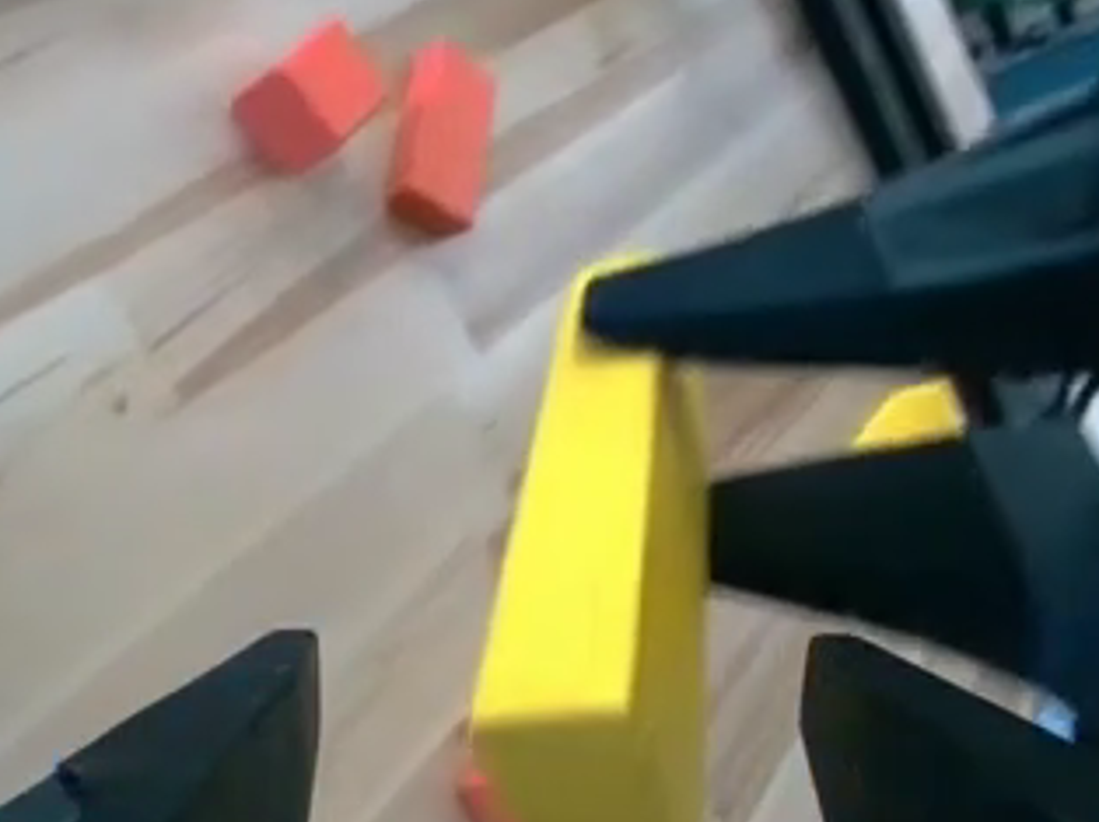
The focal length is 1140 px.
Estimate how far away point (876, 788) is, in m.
0.092
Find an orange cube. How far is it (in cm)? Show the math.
Position in the image: (313, 99)
Endpoints: (256, 148), (366, 57)
Span in the image = sqrt((366 - 256)**2 + (148 - 57)**2) = 143 px
Real span ~ 4.4 cm
Distance = focal length * real span / span in the image = 1140 * 4.4 / 143 = 35.1 cm
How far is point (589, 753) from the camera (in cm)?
9.6
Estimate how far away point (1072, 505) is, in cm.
16.1
